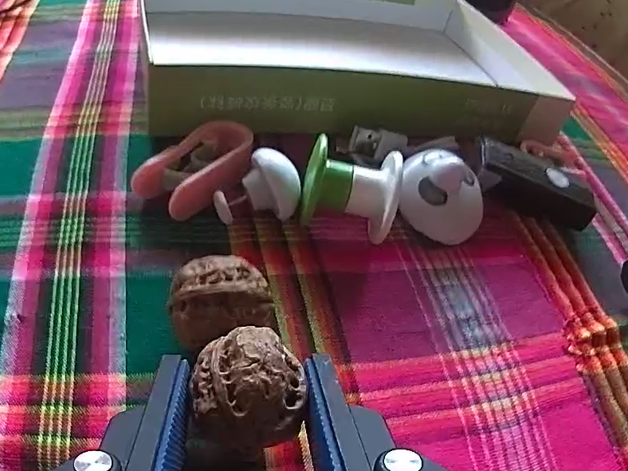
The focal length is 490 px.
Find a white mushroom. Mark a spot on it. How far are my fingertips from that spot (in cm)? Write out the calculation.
Where the fingertips would meet: pixel (242, 371), depth ≈ 13.1 cm
White mushroom: pixel (272, 179), depth ≈ 16.6 cm
Forward = object depth - fingertip depth = 16.6 - 13.1 = 3.5 cm
Right of the fingertips ≈ 1.0 cm
Down from the fingertips ≈ -5.6 cm
Straight-line distance = √(forward² + right² + down²) = √(3.5² + 1.0² + (-5.6)²) = 6.7 cm
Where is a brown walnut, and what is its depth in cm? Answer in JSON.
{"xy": [248, 404], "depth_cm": 10.3}
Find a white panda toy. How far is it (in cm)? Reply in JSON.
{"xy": [444, 197], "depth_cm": 17.9}
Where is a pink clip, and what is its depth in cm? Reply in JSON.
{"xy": [196, 173], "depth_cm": 17.0}
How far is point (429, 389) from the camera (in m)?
0.142
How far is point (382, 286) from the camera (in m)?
0.167
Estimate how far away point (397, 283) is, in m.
0.169
